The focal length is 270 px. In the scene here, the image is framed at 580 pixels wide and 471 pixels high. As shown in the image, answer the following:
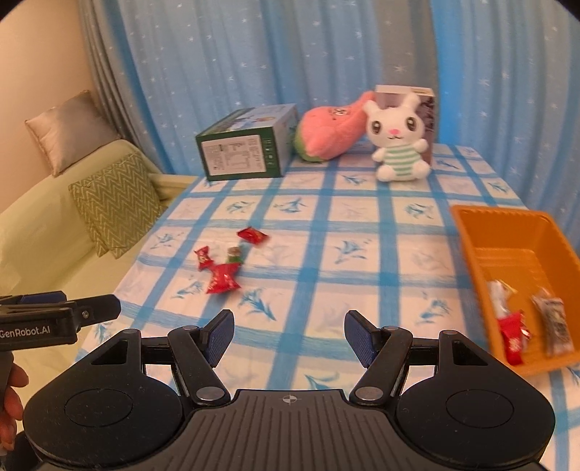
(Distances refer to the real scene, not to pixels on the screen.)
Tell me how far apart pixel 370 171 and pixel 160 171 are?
4.072 ft

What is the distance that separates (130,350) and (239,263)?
0.355 m

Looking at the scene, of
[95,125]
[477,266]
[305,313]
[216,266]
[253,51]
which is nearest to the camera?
[477,266]

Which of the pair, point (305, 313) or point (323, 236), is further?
point (323, 236)

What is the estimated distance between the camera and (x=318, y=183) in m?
0.578

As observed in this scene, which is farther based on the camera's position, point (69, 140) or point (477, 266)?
point (69, 140)

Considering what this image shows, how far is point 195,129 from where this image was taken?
1.136 metres

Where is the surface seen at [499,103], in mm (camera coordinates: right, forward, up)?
(602, 512, 424)

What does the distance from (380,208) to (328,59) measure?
1.863ft

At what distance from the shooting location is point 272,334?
0.326 meters

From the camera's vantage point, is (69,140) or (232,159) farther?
(69,140)

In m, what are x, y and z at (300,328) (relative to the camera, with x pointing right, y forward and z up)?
(0.014, 0.329, -0.096)

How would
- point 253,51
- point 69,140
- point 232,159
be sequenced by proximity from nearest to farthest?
point 232,159 → point 253,51 → point 69,140

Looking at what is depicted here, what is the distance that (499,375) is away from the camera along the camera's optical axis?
0.172 ft

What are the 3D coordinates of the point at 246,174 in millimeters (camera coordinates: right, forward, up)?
(-104, 636, 186)

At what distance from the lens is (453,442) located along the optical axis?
36mm

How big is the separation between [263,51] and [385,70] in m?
0.418

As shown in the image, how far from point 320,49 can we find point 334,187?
508 millimetres

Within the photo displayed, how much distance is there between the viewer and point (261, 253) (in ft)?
1.443

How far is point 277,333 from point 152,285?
24.3 cm

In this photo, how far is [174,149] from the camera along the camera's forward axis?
1.269 m

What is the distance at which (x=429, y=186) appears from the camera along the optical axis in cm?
51.5

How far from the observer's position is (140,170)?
1146 mm
